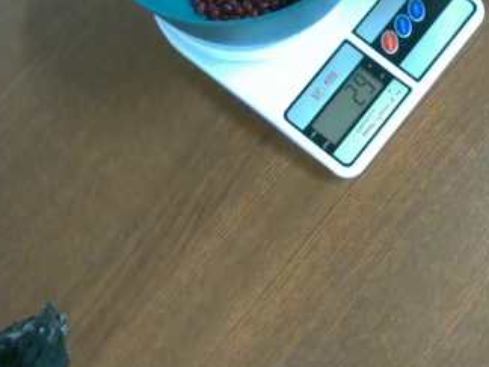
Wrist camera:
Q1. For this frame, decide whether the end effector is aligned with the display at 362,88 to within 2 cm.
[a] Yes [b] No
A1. b

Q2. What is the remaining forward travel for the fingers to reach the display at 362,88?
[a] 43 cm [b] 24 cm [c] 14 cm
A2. b

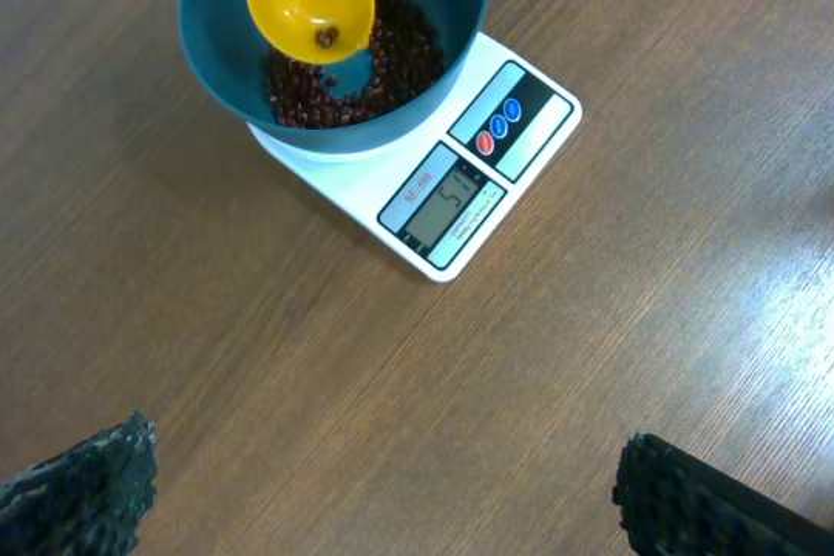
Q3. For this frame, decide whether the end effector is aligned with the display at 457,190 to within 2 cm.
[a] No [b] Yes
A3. a

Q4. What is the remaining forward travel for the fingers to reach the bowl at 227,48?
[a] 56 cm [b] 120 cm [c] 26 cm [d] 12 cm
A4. c

